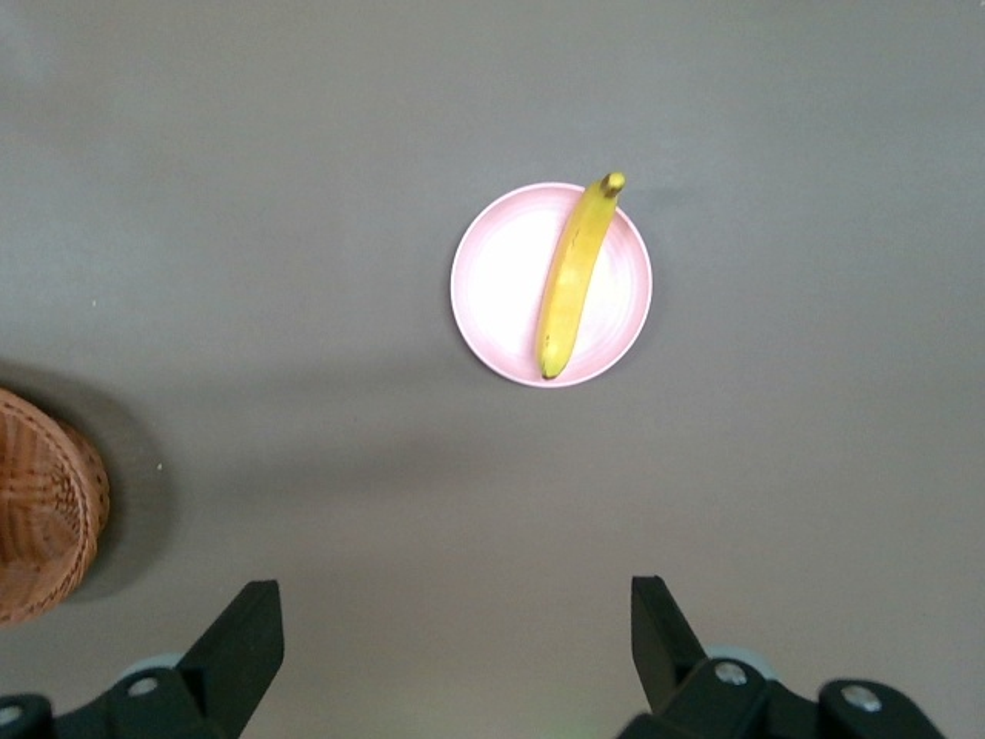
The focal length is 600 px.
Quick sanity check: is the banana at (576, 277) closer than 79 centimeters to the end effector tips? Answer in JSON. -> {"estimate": true}
